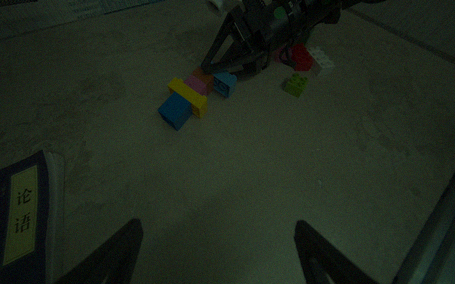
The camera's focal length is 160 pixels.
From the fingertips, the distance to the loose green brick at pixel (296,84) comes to 27.4 centimetres.
